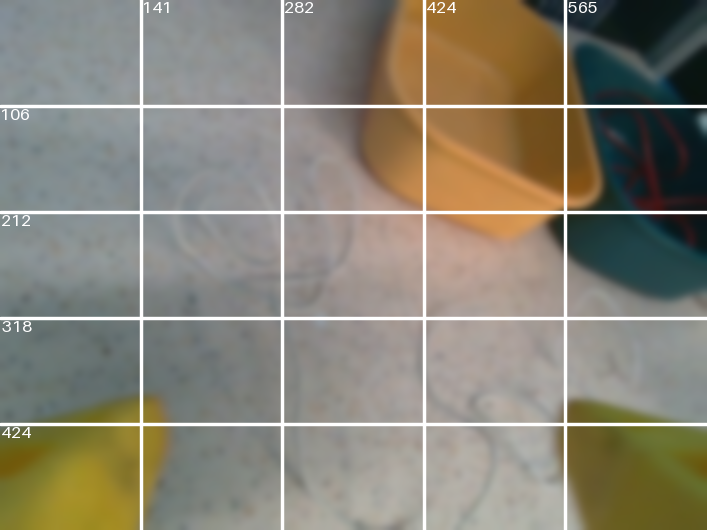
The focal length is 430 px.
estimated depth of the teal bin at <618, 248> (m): 0.307
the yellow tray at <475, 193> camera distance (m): 0.262
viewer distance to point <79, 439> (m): 0.070
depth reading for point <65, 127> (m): 0.216
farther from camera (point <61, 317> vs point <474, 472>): point <474, 472>
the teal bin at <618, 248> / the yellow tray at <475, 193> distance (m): 0.128
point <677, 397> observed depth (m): 0.312
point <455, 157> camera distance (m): 0.238
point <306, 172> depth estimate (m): 0.269
